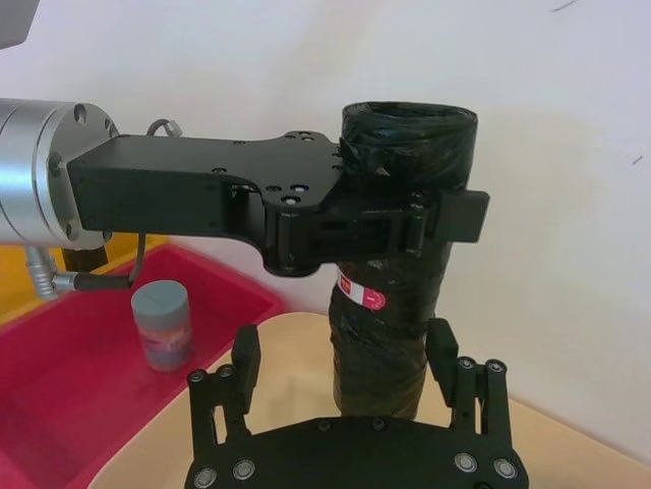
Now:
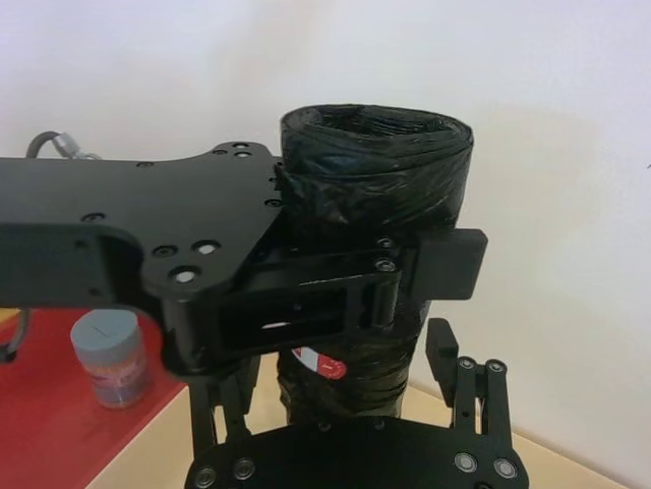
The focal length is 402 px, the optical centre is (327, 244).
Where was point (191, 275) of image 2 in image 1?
[294, 201]
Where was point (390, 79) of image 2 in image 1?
[418, 87]
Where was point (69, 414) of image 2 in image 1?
[124, 373]
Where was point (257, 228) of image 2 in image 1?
[330, 180]
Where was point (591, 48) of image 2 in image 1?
[585, 64]
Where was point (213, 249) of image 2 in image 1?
[303, 189]
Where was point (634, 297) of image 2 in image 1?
[623, 276]
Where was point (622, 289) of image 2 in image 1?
[613, 269]
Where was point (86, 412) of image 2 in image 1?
[139, 373]
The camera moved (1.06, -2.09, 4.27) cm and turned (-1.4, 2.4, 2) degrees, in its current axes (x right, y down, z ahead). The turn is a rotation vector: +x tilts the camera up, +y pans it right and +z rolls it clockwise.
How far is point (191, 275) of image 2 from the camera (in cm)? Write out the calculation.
Match in image 1: (294, 201)
Lens distortion: small
With the camera's turn undone = (294, 201) rotated by (1.4, -2.4, -2) degrees = (275, 192)
Parallax in x = 275 − 191 = 84 px
Pixels from centre = 275 − 327 = -52 px
Depth = (focal length × move right − pixels from centre × move ahead) ÷ parallax = (402 × 1.06 − (-52) × 4.27) ÷ 84 = (426.12 − (-222.04)) ÷ 84 = 648.16 ÷ 84 = 7.7 cm
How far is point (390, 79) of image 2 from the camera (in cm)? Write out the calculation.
Match in image 1: (418, 87)
Lens distortion: small
With the camera's turn undone = (418, 87) rotated by (1.4, -2.4, -2) degrees = (396, 74)
Parallax in x = 396 − 390 = 6 px, too small to triangulate
Depth by eye ≈ 22.2 cm
